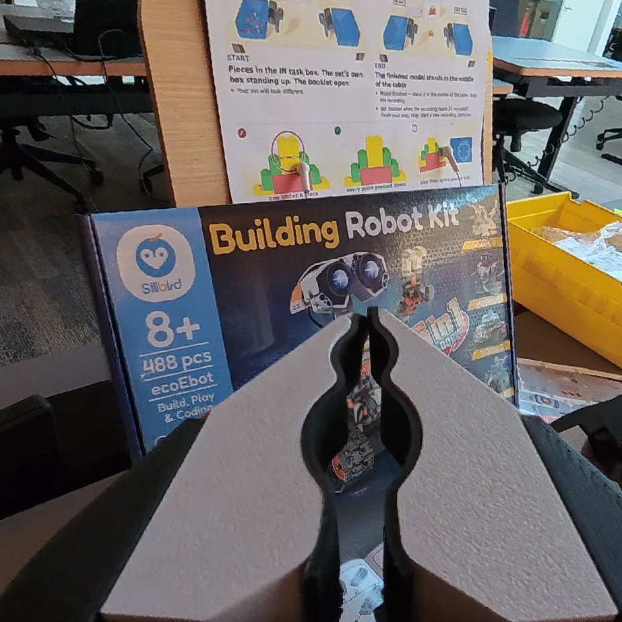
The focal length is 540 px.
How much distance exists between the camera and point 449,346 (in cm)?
42.7

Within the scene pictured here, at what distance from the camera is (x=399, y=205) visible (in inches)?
15.94

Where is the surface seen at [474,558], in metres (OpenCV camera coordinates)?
(0.022, 0.033, 0.066)

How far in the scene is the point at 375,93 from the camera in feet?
1.566

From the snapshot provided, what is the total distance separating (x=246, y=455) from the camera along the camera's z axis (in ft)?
0.288

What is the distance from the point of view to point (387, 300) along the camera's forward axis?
402 millimetres

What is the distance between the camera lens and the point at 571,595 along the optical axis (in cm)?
6.0

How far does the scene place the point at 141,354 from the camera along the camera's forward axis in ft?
1.087

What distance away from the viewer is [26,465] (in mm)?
424

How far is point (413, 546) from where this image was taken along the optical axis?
0.069m
